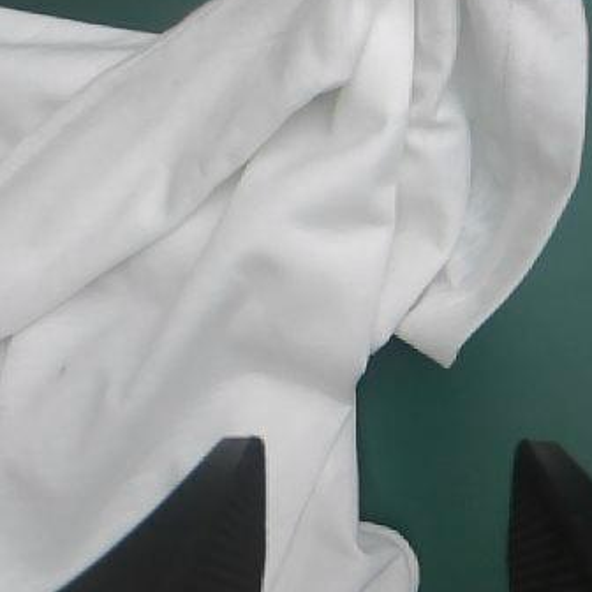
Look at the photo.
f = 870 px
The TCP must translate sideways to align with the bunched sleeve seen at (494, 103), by 0.03 m right.
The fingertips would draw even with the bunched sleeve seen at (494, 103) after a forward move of 0.16 m.
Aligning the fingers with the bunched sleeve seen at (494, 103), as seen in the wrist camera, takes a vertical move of 0.03 m up.
